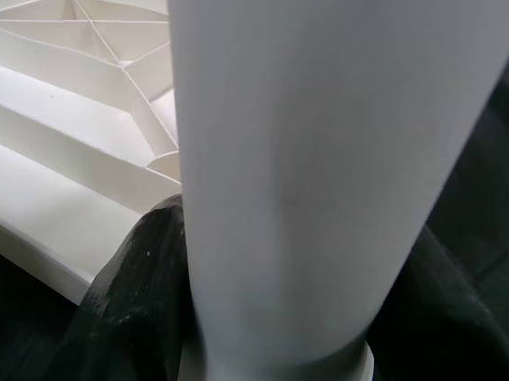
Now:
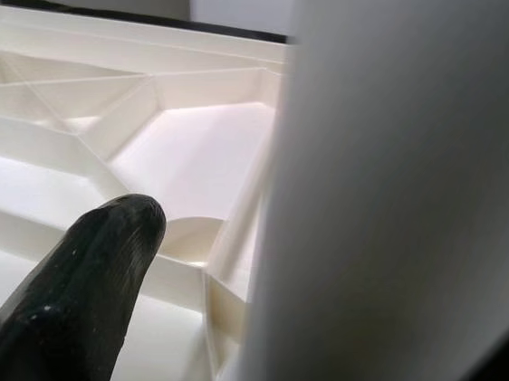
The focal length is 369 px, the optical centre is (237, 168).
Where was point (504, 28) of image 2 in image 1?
out of view
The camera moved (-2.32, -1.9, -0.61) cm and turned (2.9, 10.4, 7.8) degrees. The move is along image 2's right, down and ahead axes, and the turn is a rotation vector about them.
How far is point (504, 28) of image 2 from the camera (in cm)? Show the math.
Same point in image 1: out of view, so can't triangulate
Estimated depth ~ 5.2 cm
